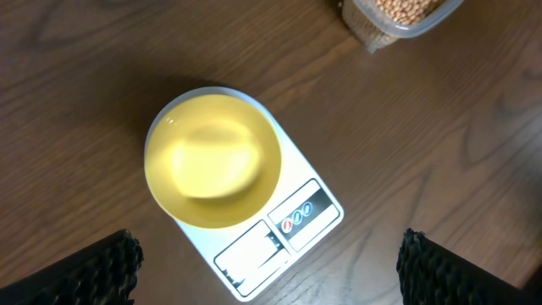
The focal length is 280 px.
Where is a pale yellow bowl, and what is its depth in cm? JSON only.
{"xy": [213, 153], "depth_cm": 28.4}
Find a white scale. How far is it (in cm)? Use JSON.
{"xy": [249, 251], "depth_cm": 29.5}
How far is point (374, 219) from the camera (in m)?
0.338
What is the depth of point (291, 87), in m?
0.350
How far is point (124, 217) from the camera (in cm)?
30.5
